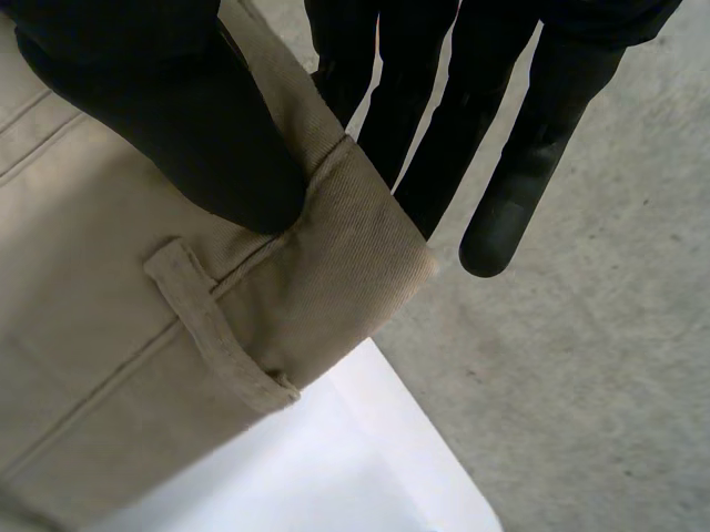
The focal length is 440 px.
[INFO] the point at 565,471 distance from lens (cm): 65.2
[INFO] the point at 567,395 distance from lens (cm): 63.9
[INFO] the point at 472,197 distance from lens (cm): 66.1
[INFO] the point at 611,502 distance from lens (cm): 63.1
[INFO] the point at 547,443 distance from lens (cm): 65.9
